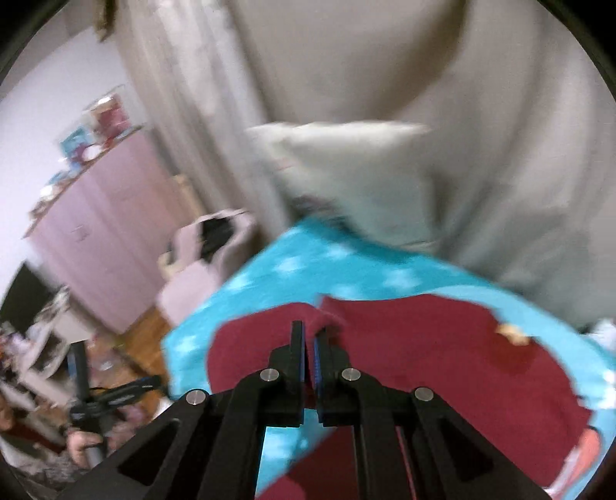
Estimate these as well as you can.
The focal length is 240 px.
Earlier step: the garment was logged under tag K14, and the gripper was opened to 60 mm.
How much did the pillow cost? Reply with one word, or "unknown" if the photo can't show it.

Unknown

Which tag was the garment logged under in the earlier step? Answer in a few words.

Tag K14

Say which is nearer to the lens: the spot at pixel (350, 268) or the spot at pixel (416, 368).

The spot at pixel (416, 368), by the look of it.

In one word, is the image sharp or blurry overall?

Blurry

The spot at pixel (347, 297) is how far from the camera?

Depth: 399 mm.

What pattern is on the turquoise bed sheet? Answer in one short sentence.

It has a pattern of pale star-like shapes.

